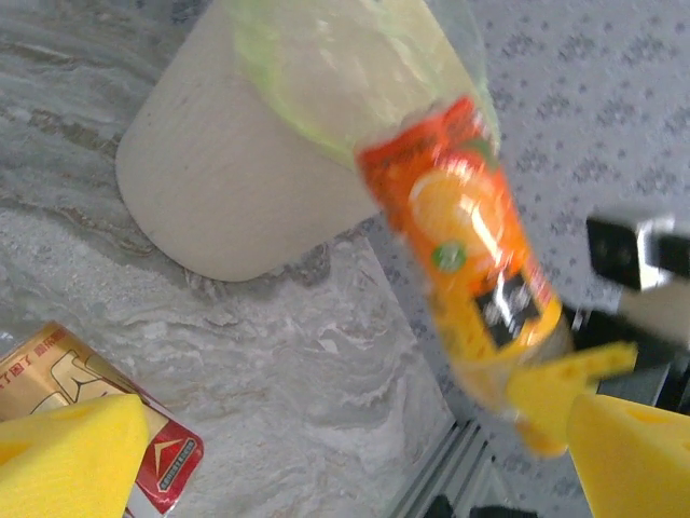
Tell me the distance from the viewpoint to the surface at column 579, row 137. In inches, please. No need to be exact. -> 25 in
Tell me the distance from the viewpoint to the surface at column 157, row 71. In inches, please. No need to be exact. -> 21 in
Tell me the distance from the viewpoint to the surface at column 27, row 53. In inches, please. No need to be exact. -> 16 in
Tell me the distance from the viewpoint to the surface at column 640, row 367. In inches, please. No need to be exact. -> 8 in
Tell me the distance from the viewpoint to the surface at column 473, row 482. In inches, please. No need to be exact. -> 27 in
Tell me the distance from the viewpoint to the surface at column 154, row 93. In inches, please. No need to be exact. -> 15 in
